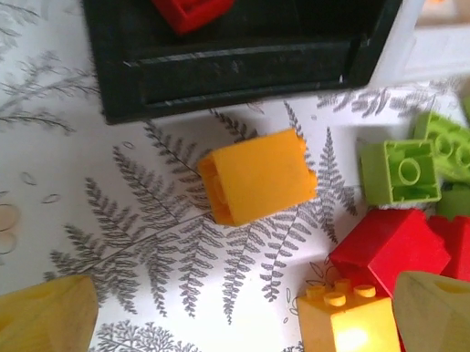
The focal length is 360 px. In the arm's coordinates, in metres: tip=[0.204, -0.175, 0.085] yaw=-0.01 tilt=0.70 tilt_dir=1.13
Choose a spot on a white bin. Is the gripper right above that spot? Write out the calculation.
White bin: at (464, 53)
Going straight down, the gripper lands at: (192, 260)
Gap right in the picture ~ 0.134 m
Gap up in the picture ~ 0.101 m
Picture right, in the arm's axes = (cos(yaw), sin(yaw)) = (cos(-0.01), sin(-0.01)) = (1.000, -0.010)
Picture up, in the arm's axes = (-sin(yaw), cos(yaw)) = (0.010, 1.000)
Move = gap right * picture right + gap up * picture up = 0.134 * (1.000, -0.010) + 0.101 * (0.010, 1.000) = (0.135, 0.100) m
Goal = tip + move = (0.204, -0.175) + (0.135, 0.100) = (0.339, -0.075) m
Length of the move = sqrt(0.135**2 + 0.100**2) = 0.168 m
Lined up (within 0.02 m)? 0.168 >= 0.02, so no
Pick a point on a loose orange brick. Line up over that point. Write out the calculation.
Loose orange brick: at (256, 177)
Going straight down, the gripper lands at: (192, 260)
Gap right in the picture ~ 0.020 m
Gap up in the picture ~ 0.035 m
Picture right, in the arm's axes = (cos(yaw), sin(yaw)) = (cos(-0.01), sin(-0.01)) = (1.000, -0.010)
Picture up, in the arm's axes = (-sin(yaw), cos(yaw)) = (0.010, 1.000)
Move = gap right * picture right + gap up * picture up = 0.020 * (1.000, -0.010) + 0.035 * (0.010, 1.000) = (0.020, 0.035) m
Goal = tip + move = (0.204, -0.175) + (0.020, 0.035) = (0.224, -0.140) m
Length of the move = sqrt(0.020**2 + 0.035**2) = 0.040 m
Lined up before moving (within 0.02 m)? 0.040 >= 0.02, so no
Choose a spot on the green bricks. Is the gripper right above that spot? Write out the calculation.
Green bricks: at (401, 172)
Going straight down, the gripper lands at: (192, 260)
Gap right in the picture ~ 0.107 m
Gap up in the picture ~ 0.041 m
Picture right, in the arm's axes = (cos(yaw), sin(yaw)) = (cos(-0.01), sin(-0.01)) = (1.000, -0.010)
Picture up, in the arm's axes = (-sin(yaw), cos(yaw)) = (0.010, 1.000)
Move = gap right * picture right + gap up * picture up = 0.107 * (1.000, -0.010) + 0.041 * (0.010, 1.000) = (0.107, 0.040) m
Goal = tip + move = (0.204, -0.175) + (0.107, 0.040) = (0.311, -0.135) m
Length of the move = sqrt(0.107**2 + 0.040**2) = 0.114 m
Lined up (within 0.02 m)? 0.114 >= 0.02, so no
